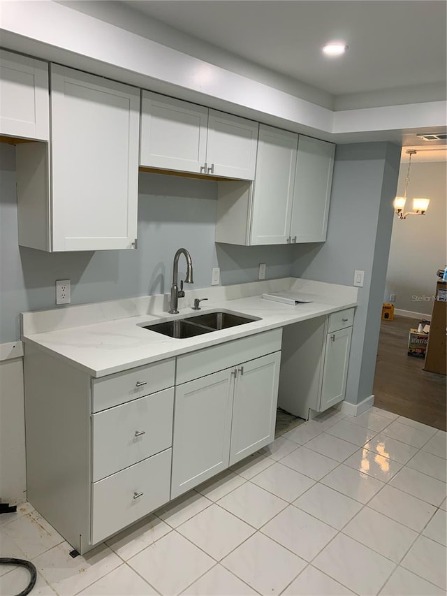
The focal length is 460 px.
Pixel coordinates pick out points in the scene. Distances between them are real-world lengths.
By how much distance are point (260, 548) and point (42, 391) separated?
1.25 meters

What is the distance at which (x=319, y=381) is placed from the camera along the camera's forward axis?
3410 millimetres

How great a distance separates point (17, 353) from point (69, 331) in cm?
26

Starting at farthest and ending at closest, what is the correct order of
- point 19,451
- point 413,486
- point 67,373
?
point 413,486 → point 19,451 → point 67,373

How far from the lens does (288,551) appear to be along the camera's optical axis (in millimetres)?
2162

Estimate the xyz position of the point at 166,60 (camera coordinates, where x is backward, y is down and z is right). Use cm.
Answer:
(-204, -105, -25)

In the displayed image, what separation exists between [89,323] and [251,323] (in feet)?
2.96

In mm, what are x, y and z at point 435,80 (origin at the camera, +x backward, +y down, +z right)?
(-2582, -1210, 1181)

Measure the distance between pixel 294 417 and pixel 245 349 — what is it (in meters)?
1.24

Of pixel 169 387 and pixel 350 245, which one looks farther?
pixel 350 245

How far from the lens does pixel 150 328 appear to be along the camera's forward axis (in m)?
2.63

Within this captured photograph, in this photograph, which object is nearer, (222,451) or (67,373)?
(67,373)

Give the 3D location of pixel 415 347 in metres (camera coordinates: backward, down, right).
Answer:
(-5.30, 0.57, 2.20)

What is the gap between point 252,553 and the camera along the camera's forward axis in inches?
84.0

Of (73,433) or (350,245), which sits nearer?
(73,433)

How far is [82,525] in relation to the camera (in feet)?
6.56

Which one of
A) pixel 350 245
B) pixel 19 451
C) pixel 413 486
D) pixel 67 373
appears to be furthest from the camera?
pixel 350 245

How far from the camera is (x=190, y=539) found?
2189 mm

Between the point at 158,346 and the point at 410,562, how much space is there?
154 cm

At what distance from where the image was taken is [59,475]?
2117mm

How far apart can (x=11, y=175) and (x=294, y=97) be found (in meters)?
1.65

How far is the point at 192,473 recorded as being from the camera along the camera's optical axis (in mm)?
2398

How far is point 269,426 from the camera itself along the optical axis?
2.89 m
